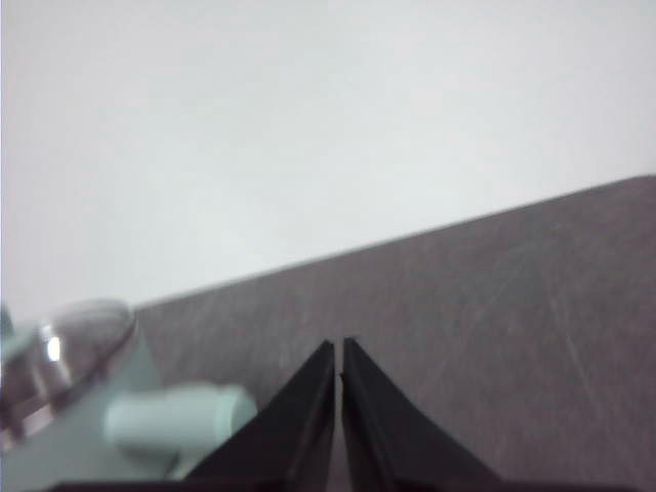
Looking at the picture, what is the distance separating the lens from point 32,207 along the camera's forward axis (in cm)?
75.9

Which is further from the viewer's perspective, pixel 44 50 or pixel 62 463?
pixel 44 50

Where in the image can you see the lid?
(72, 353)

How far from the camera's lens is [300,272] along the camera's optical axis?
0.736 m

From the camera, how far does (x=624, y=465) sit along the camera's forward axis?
275mm

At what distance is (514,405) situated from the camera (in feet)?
1.132

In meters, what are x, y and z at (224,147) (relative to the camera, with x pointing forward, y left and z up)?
(0.722, 0.173, 0.152)

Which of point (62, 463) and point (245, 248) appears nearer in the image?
point (62, 463)

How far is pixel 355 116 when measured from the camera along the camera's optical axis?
703 mm

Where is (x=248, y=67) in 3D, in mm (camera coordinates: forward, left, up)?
(682, 129, 261)

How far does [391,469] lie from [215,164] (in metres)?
0.710

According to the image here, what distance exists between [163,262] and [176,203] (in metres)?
0.109

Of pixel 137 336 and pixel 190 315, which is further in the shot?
pixel 190 315

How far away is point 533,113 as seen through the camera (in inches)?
27.44

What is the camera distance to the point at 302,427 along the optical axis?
0.079 m

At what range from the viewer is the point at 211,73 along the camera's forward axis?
0.687m

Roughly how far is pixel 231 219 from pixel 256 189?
6.9 cm

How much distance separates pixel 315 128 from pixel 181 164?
0.717ft
